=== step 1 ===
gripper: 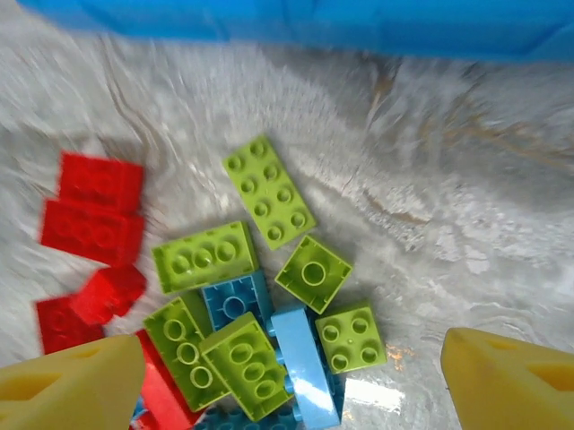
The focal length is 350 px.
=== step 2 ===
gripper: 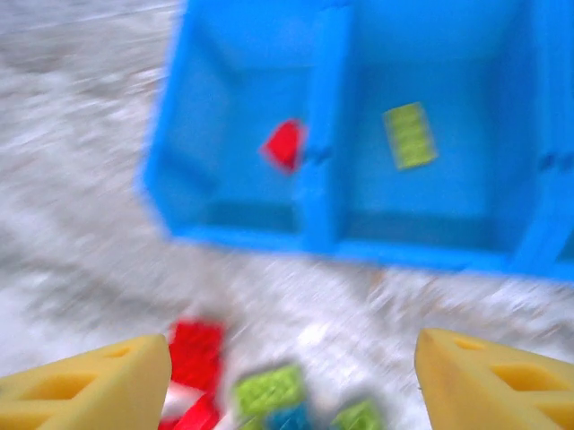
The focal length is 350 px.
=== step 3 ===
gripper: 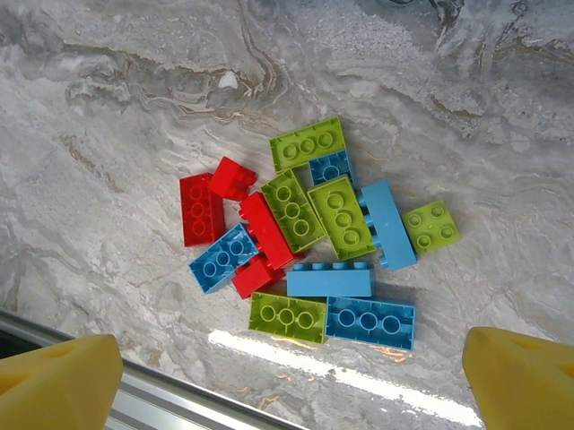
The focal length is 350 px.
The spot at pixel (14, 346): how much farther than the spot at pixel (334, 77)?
How much farther the spot at pixel (14, 346) is than the spot at pixel (334, 77) from the camera: 9.7 centimeters.
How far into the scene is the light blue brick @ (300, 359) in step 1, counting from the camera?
In camera coordinates, the light blue brick @ (300, 359) in step 1 has a depth of 18.2 centimeters.
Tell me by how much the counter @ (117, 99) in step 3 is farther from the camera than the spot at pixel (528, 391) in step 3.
The additional distance from the camera to the counter @ (117, 99) in step 3, beyond the spot at pixel (528, 391) in step 3, is 32.0 centimeters.
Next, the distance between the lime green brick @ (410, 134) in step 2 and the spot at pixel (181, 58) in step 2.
The lime green brick @ (410, 134) in step 2 and the spot at pixel (181, 58) in step 2 sit about 22.9 centimeters from each other.
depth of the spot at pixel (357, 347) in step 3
Measured from the camera, the spot at pixel (357, 347) in step 3 is 27.7 centimeters away.
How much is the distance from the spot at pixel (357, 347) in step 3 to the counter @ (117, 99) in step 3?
The Euclidean distance from the spot at pixel (357, 347) in step 3 to the counter @ (117, 99) in step 3 measures 35.8 centimeters.
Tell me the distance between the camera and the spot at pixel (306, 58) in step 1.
The camera is separated from the spot at pixel (306, 58) in step 1 by 21.1 centimeters.
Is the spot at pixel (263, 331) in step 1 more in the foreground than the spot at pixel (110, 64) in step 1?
yep
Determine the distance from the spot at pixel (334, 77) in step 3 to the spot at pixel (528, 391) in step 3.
The spot at pixel (528, 391) in step 3 lies at a distance from the spot at pixel (334, 77) in step 3 of about 28.1 centimeters.
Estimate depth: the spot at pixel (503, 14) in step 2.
The spot at pixel (503, 14) in step 2 lies at roughly 29.3 centimeters from the camera.
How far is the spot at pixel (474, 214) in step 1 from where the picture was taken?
The z-distance from the camera to the spot at pixel (474, 214) in step 1 is 19.2 centimeters.
